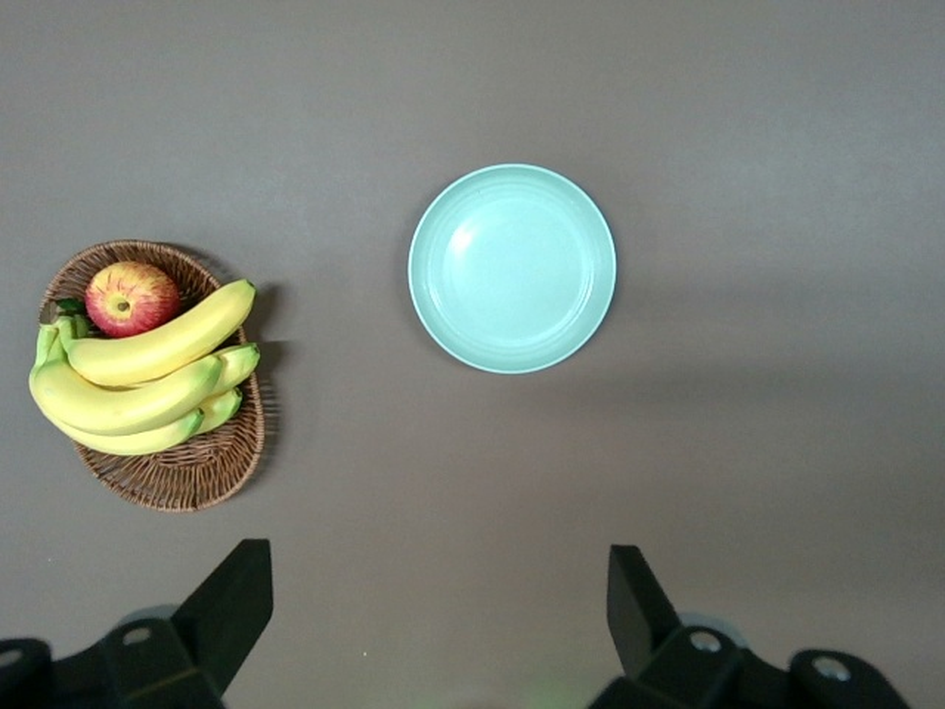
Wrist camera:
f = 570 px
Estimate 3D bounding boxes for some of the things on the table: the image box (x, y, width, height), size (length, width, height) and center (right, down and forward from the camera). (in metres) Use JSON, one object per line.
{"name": "turquoise plate", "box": [409, 164, 207, 210], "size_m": [0.194, 0.193, 0.019], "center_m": [0.039, -0.082, 0.562]}

